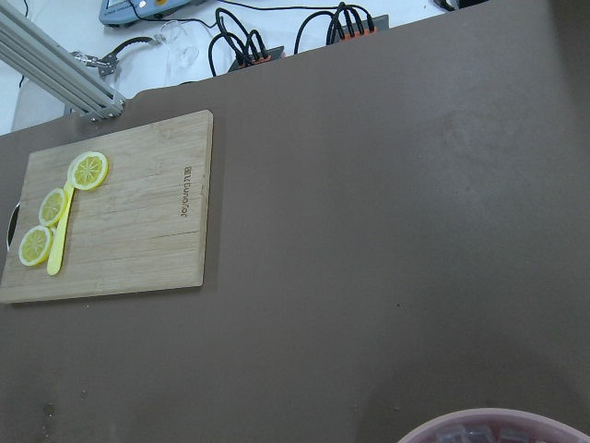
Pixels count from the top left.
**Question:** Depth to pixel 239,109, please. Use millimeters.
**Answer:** It's roughly 578 millimeters from the lens.

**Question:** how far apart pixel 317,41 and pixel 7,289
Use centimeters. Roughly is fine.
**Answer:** About 58 centimeters.

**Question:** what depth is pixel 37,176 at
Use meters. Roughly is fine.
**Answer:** 0.66 meters from the camera.

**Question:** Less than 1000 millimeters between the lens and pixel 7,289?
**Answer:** Yes

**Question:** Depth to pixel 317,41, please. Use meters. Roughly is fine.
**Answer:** It's 0.65 meters away.

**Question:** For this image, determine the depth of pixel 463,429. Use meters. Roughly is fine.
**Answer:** 0.32 meters, roughly.

